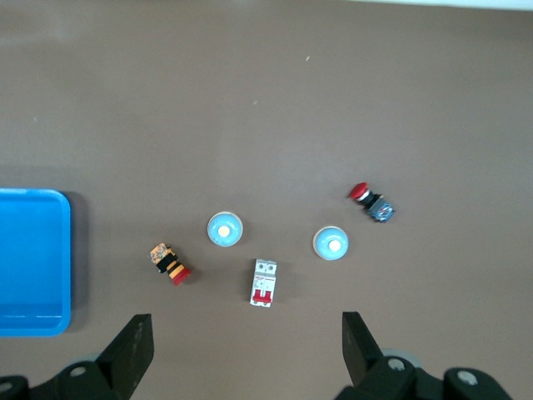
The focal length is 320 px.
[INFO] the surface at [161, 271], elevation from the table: 2.8 centimeters
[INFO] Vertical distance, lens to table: 60.2 centimeters
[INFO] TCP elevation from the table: 44.0 centimeters
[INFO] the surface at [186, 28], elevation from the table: 0.0 centimeters
